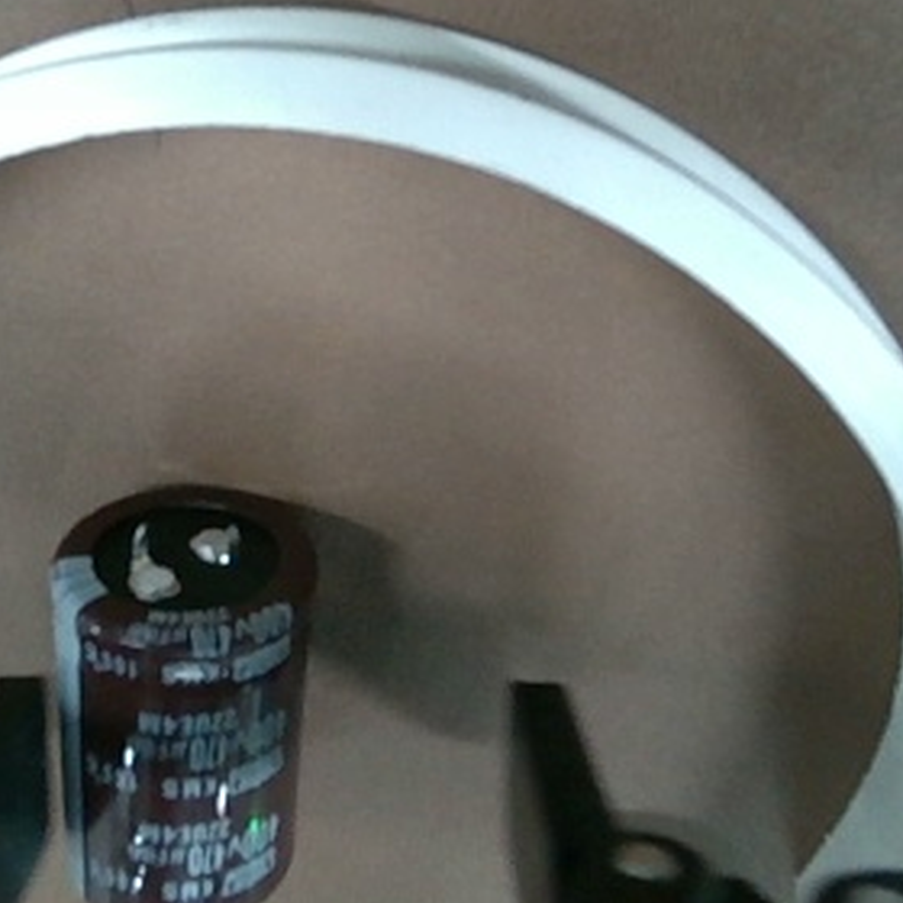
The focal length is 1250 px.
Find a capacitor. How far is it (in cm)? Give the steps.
Position in the image: (182, 588)
Edges: (62, 711), (301, 711)
Apparent size = 301 - 62 = 239 px
Physical size ≈ 2.7 cm
Distance from the camera = focal length * physical size / apparent size = 1250 * 2.7 / 239 = 14.1 cm
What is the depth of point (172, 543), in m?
0.14
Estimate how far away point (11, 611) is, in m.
0.17
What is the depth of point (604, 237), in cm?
13.7
